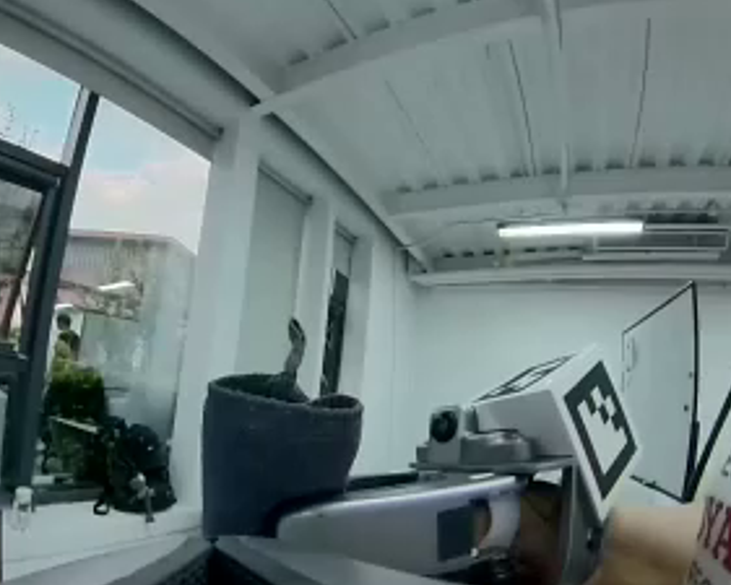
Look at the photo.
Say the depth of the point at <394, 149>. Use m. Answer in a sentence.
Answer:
In this image, the depth of the point at <394, 149> is roughly 3.200 m.
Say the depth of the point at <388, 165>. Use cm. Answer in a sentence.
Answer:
Along the camera's viewing axis, the point at <388, 165> is 341.5 cm out.
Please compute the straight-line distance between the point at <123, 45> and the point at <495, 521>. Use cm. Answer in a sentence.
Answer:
distance from the point at <123, 45> to the point at <495, 521> is roughly 226.9 cm
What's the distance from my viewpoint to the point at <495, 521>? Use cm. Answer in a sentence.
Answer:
In this image, the depth of the point at <495, 521> is roughly 15.8 cm.
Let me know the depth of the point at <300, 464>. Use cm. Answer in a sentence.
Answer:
The distance between the lens and the point at <300, 464> is 13.3 cm.
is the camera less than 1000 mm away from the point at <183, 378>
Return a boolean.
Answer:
False
